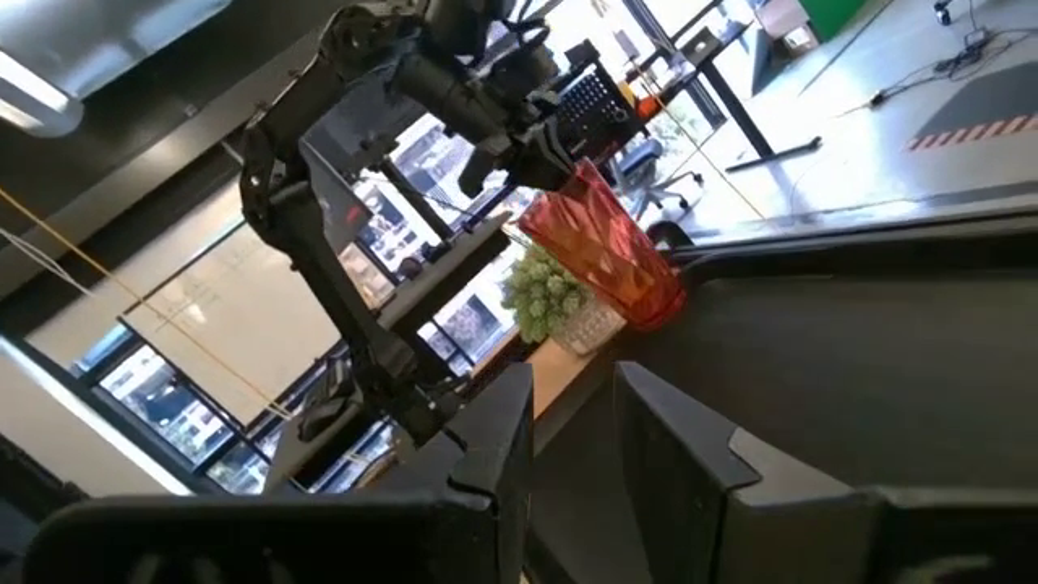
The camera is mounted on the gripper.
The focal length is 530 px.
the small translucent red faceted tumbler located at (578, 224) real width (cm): 7.4
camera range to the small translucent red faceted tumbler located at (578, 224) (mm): 486
